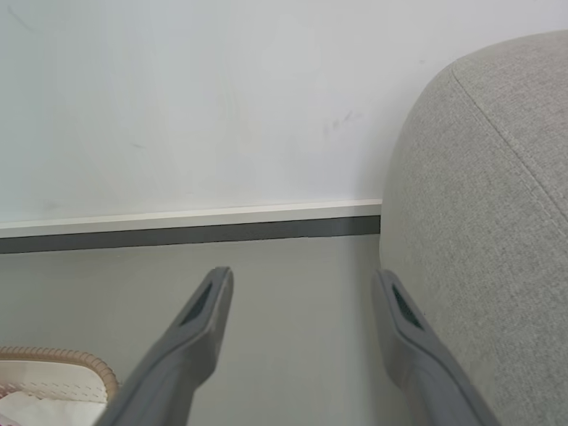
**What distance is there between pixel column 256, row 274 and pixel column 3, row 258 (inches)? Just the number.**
18.2

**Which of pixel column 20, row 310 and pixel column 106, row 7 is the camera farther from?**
pixel column 20, row 310

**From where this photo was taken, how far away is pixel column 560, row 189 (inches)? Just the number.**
6.0

